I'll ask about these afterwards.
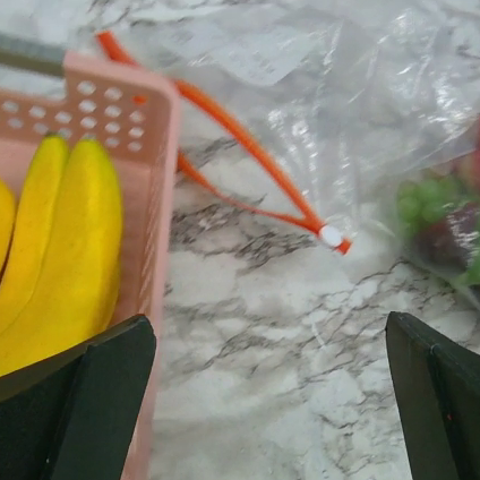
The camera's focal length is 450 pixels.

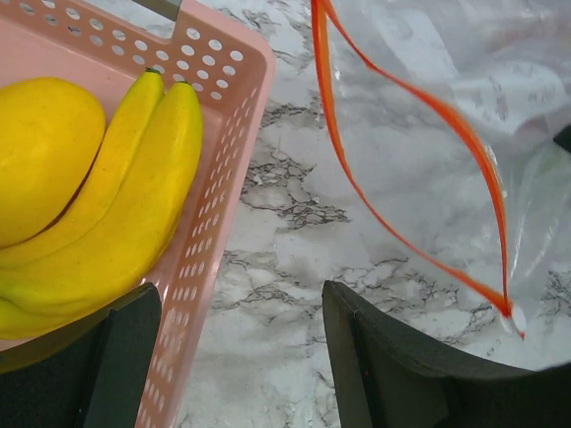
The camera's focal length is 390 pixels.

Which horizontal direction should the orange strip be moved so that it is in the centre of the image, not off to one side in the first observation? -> Right.
